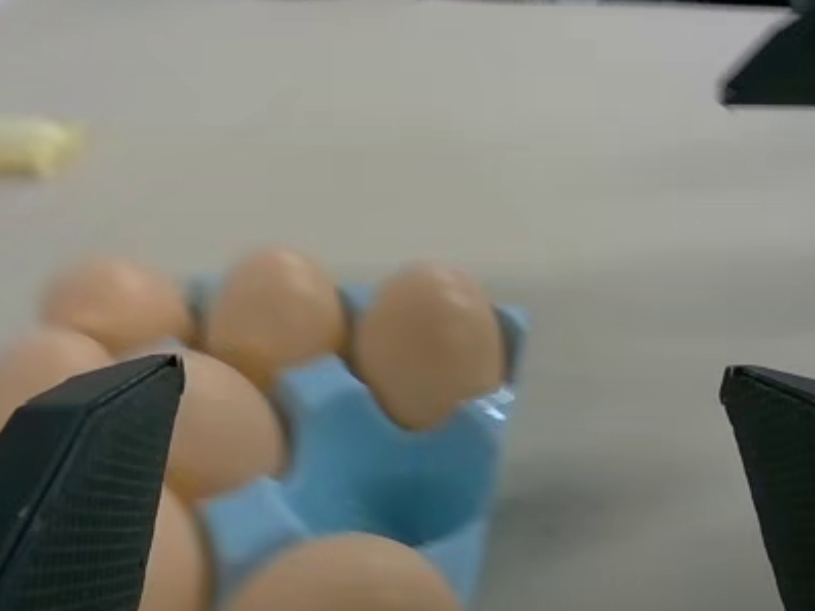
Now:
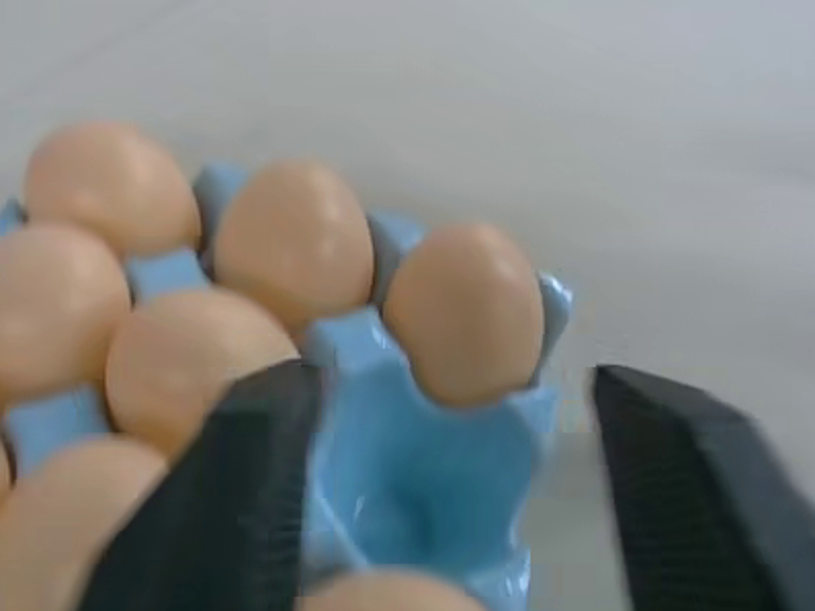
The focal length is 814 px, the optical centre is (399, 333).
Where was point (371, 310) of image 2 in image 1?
[331, 354]
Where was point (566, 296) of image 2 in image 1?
[520, 317]
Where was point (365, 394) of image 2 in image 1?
[331, 426]
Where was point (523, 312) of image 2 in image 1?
[477, 334]
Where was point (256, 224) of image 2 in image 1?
[228, 305]
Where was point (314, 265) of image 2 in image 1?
[282, 330]
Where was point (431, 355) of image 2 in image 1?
[395, 386]
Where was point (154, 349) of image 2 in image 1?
hidden
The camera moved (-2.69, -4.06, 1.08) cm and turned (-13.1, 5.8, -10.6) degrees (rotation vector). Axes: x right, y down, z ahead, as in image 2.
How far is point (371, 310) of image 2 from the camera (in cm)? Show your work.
In image 1: (331, 354)
Lens distortion: small
Without the rotation = (331, 354) rotated by (13.1, -5.8, 10.6) degrees = (259, 144)
Shift in y = 144 − 310 = -166 px
Pixels from centre = 144 − 333 = -189 px
Depth = (focal length × move down − pixels from centre × move ahead) ÷ shift = (814 × (-4.06) − (-189) × 1.08) ÷ (-166) = (-3304.84 − (-204.12)) ÷ (-166) = -3100.72 ÷ (-166) = 18.7 cm
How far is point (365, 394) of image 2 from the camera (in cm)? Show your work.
In image 1: (331, 426)
Lens distortion: small
Without the rotation = (331, 426) rotated by (13.1, -5.8, 10.6) degrees = (248, 218)
Shift in y = 218 − 394 = -176 px
Pixels from centre = 218 − 333 = -115 px
Depth = (focal length × move down − pixels from centre × move ahead) ÷ shift = (814 × (-4.06) − (-115) × 1.08) ÷ (-176) = (-3304.84 − (-124.2)) ÷ (-176) = -3180.64 ÷ (-176) = 18.1 cm
